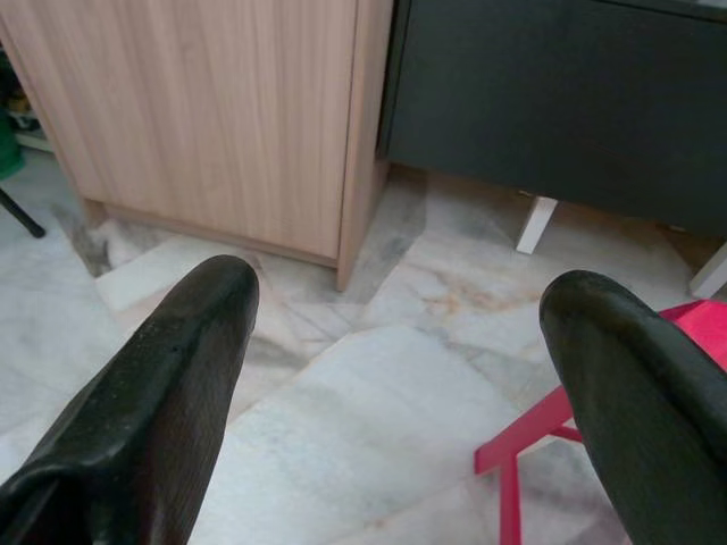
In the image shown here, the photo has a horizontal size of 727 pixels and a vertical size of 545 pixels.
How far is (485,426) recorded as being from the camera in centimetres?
76.9

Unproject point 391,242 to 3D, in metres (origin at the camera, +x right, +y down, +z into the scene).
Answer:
(0.072, -0.071, 1.072)

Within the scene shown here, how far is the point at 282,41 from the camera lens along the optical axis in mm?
602

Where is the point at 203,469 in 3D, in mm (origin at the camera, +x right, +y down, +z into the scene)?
(-27, 33, 78)

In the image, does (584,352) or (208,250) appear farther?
(208,250)

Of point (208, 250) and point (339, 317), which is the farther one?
point (208, 250)

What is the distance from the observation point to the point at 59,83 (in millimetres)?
744

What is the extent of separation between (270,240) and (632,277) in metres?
0.840

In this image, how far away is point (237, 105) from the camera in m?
0.689

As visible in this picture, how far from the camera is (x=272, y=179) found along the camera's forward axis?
2.540ft

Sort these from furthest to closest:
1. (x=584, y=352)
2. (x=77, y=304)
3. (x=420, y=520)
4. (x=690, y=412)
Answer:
(x=77, y=304) > (x=420, y=520) > (x=584, y=352) > (x=690, y=412)

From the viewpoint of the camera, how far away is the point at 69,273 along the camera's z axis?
903 millimetres

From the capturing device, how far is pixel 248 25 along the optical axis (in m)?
0.599

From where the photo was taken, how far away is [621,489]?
0.077 m

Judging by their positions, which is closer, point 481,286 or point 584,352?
point 584,352

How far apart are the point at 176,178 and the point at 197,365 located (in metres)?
0.838

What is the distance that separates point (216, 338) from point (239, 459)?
69.0cm

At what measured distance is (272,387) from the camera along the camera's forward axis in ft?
2.555

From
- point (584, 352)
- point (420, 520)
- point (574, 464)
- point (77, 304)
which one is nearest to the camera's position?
point (584, 352)

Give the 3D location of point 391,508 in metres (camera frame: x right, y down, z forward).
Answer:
(0.045, 0.344, 0.665)

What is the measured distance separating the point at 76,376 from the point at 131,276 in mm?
227

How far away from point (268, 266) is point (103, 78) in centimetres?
43.9

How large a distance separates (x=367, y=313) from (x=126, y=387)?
0.855m
